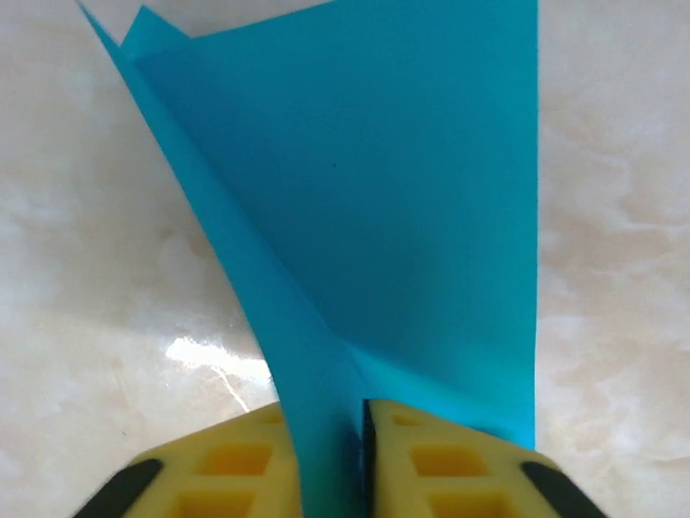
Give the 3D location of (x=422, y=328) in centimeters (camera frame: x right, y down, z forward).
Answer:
(2.2, 1.7, 11.2)

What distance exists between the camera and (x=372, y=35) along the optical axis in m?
0.093

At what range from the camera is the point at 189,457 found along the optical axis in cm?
6.5

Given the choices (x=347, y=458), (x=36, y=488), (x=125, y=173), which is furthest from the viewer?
(x=36, y=488)

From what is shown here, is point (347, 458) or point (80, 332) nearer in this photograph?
point (347, 458)

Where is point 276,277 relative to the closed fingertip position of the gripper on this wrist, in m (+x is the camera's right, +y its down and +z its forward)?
(-0.016, -0.031, 0.009)

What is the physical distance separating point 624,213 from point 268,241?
9.4 cm

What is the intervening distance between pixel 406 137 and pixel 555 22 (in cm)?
4.3

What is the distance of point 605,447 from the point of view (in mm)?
133

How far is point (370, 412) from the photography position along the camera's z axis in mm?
83

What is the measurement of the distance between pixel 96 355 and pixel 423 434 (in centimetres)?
8.7

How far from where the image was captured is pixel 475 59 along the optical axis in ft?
0.315

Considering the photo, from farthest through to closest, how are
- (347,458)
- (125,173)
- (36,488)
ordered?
(36,488)
(125,173)
(347,458)

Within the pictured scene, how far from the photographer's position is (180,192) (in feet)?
0.331

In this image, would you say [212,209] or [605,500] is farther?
[605,500]

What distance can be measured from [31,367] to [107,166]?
58 millimetres

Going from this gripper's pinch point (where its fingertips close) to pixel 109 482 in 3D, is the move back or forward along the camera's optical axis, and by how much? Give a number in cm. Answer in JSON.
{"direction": "back", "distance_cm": 3.5}

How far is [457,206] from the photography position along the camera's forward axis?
105 mm

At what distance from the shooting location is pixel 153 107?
0.310ft

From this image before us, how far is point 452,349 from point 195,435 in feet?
0.229

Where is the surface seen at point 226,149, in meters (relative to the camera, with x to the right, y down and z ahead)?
(-0.026, -0.026, 0.097)

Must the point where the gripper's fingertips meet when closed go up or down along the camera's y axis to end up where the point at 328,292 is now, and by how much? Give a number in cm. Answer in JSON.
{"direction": "up", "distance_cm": 2.7}

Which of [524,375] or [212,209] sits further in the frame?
[524,375]

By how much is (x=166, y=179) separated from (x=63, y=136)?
0.024 meters

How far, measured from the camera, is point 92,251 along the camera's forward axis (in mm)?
103

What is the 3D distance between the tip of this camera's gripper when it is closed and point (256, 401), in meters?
0.034

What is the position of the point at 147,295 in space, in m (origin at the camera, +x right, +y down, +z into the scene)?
(-0.048, 0.008, 0.107)
